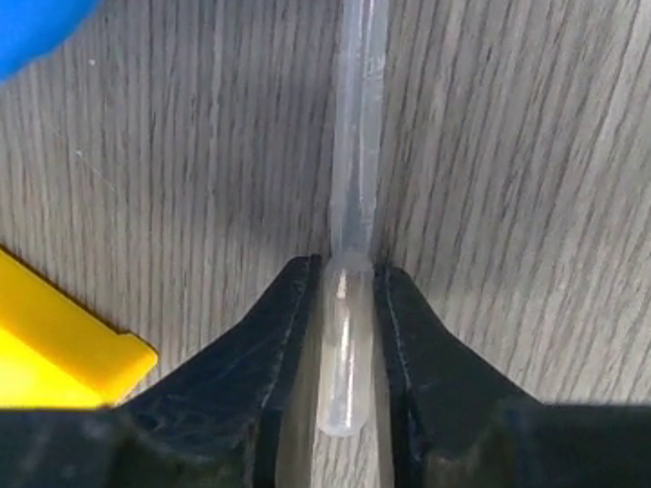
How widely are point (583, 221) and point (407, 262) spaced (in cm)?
3.3

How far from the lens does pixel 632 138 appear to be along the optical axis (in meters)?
0.13

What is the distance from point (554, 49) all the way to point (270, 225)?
0.206ft

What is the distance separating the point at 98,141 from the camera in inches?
6.03

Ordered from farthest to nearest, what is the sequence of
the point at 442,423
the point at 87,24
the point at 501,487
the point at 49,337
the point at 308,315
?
the point at 49,337 > the point at 87,24 > the point at 308,315 > the point at 442,423 > the point at 501,487

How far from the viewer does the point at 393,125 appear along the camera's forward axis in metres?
0.14

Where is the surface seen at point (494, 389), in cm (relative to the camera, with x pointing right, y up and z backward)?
(1.9, -1.6, -8.8)

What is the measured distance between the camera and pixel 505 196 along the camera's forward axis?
13.7cm

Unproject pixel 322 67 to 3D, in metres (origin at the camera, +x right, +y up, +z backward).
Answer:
(0.000, 0.031, -0.134)

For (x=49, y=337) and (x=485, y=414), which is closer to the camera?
(x=485, y=414)

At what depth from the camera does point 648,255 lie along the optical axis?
0.447 feet

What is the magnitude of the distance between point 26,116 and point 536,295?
0.10 m

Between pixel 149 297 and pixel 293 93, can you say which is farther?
pixel 149 297

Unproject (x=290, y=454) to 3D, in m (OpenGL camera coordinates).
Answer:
(-0.004, -0.024, -0.092)

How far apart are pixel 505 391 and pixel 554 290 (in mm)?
63

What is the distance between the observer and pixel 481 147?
13.4 centimetres

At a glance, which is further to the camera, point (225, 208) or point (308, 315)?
point (225, 208)

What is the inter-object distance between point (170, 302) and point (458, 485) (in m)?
0.13

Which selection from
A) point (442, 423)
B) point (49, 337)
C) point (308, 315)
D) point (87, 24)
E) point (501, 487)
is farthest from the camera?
point (49, 337)

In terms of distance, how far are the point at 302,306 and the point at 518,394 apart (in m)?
0.04

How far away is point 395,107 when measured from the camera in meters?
0.13

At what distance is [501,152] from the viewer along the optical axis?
0.13 metres

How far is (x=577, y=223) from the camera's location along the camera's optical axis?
137mm
